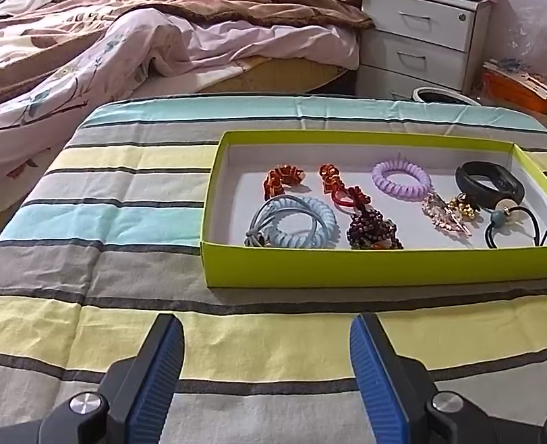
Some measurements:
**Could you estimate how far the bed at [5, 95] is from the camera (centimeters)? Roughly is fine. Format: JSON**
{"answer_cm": 68}

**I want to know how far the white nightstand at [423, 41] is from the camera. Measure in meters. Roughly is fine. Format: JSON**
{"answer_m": 1.20}

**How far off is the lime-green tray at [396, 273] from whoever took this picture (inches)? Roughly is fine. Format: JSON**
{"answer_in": 10}

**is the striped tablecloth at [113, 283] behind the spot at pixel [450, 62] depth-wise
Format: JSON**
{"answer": false}

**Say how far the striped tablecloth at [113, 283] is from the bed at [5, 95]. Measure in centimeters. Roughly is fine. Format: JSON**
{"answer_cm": 69}

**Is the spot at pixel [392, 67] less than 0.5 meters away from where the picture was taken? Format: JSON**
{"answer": false}

